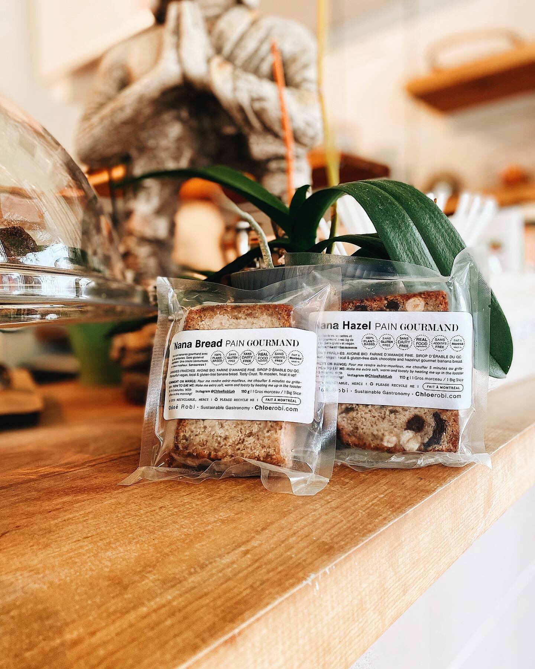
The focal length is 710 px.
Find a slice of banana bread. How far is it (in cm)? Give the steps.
Position in the image: (395, 417)
Edge pixels: (398, 452), (399, 294)
Apparent span = sqrt((399 - 398)^2 + (452 - 294)^2) = 158 px
Physical span ≈ 10.6 cm
Depth = focal length * physical span / apparent span = 710 * 10.6 / 158 = 47.6 cm
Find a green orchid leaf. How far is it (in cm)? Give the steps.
Position in the image: (408, 239)
Edge pixels: (338, 185), (511, 338)
Apparent span = sqrt((511 - 338)^2 + (338 - 185)^2) = 231 px
Physical span ≈ 16.1 cm
Depth = focal length * physical span / apparent span = 710 * 16.1 / 231 = 49.5 cm
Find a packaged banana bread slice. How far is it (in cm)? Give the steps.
Position in the image: (243, 384)
Edge pixels: (213, 476), (275, 284)
Apparent span = sqrt((275 - 213)^2 + (476 - 284)^2) = 202 px
Physical span ≈ 13.4 cm
Depth = focal length * physical span / apparent span = 710 * 13.4 / 202 = 47.1 cm
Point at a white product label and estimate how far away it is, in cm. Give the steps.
Position in the image: (402, 358)
Edge pixels: (326, 346), (471, 367)
Apparent span = sqrt((471 - 326)^2 + (367 - 346)^2) = 147 px
Physical span ≈ 9.8 cm
Depth = focal length * physical span / apparent span = 710 * 9.8 / 147 = 47.3 cm
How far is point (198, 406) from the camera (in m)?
0.47
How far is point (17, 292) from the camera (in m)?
0.48
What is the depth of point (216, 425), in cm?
46.6
